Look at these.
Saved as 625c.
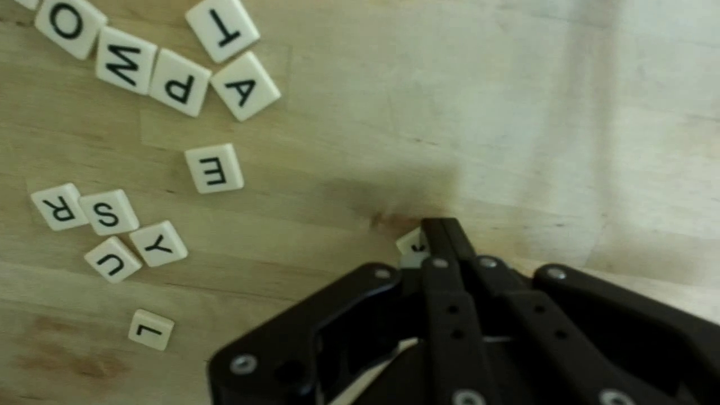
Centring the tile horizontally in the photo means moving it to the right.
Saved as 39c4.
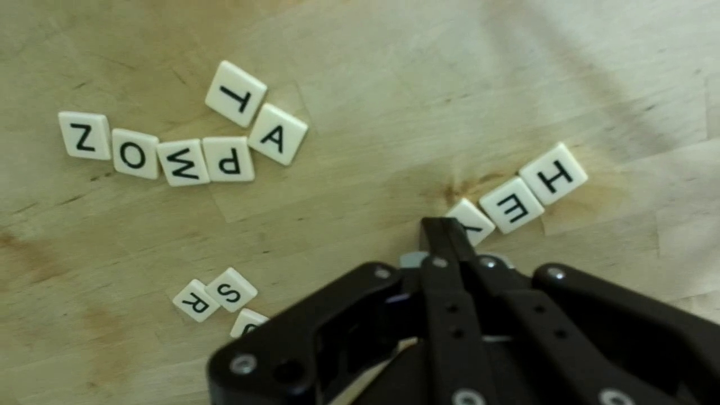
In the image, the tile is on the right.
